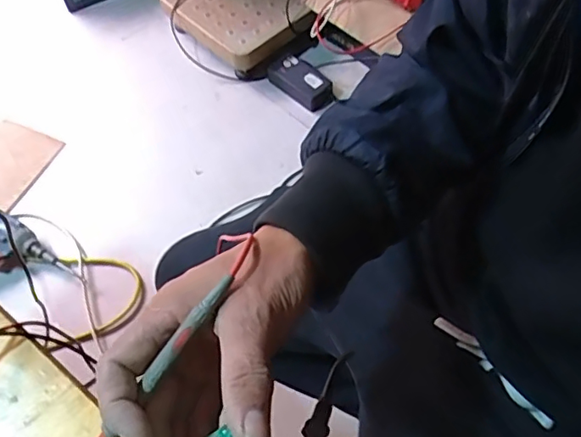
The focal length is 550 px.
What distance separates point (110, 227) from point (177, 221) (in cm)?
13.0

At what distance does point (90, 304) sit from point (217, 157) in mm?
387

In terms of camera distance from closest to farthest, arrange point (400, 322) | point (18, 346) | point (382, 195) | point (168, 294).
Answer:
1. point (168, 294)
2. point (382, 195)
3. point (18, 346)
4. point (400, 322)

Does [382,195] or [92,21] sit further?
[92,21]

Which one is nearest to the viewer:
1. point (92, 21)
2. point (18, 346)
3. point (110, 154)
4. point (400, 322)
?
point (18, 346)

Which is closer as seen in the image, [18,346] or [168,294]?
[168,294]

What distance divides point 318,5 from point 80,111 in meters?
0.567

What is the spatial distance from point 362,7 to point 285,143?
0.307 meters

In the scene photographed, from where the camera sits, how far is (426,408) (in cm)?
44.5

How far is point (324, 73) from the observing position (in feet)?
3.849

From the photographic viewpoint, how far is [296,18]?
3.966 ft

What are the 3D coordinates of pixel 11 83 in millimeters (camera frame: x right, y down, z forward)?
(-640, -310, 1263)

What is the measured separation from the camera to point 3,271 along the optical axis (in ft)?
3.316

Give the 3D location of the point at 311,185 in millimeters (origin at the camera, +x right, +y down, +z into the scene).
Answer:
(14, -22, 361)

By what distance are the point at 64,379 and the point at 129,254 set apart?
0.665m

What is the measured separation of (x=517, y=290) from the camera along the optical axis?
1.235ft

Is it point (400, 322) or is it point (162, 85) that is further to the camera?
point (162, 85)

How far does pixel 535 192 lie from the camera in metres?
0.354

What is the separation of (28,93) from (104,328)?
1.946 feet

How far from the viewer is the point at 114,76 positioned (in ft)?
4.142

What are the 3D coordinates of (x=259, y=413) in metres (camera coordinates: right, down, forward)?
(-0.015, 0.092, 0.261)

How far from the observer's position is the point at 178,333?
290 millimetres

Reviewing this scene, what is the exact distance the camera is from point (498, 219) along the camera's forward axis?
0.394m
